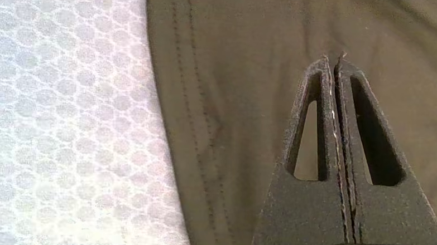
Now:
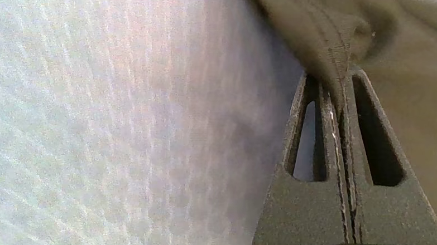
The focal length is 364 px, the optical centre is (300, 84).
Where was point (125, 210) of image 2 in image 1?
[50, 13]
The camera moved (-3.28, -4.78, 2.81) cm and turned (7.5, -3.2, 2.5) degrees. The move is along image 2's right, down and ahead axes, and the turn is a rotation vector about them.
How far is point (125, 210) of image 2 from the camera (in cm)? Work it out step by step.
Same point in image 1: (50, 13)
Lens distortion: small
Corrected for the turn = (50, 13) rotated by (-7.5, 3.2, -2.5) degrees = (80, 73)
Disparity in y = 73 - 210 = -137 px
Pixels from centre = 73 - 84 = -11 px
Depth = (focal length × move down - pixels from centre × move ahead) / disparity = (364 × (-4.78) - (-11) × 2.81) / (-137) = (-1739.92 - (-30.91)) / (-137) = -1709.01 / (-137) = 12.5 cm
